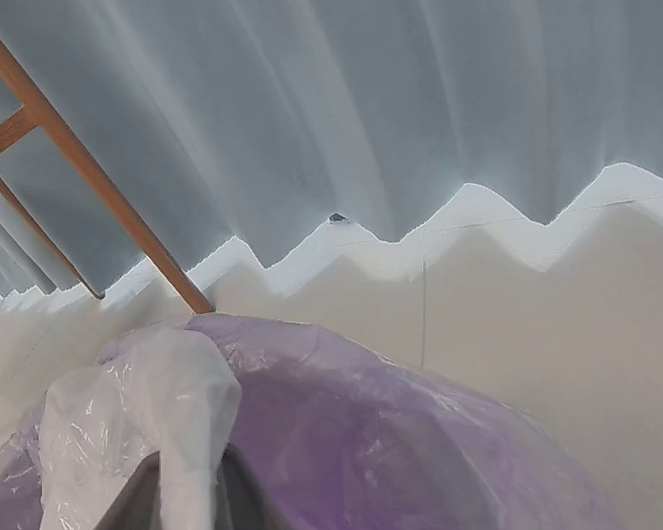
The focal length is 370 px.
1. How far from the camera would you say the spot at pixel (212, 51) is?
384 millimetres
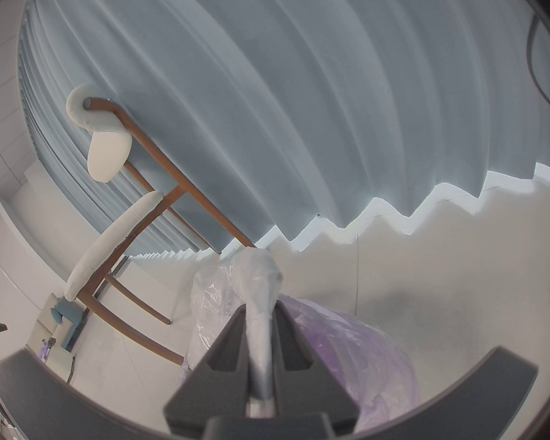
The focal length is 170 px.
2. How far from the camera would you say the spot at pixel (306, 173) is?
442 millimetres
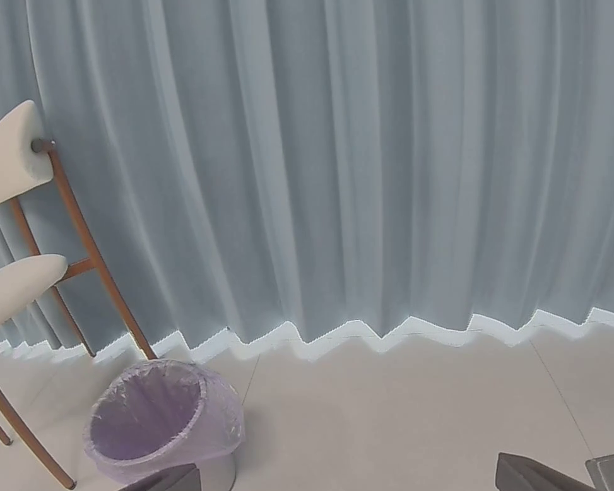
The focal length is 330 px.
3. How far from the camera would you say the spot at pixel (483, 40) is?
576 millimetres
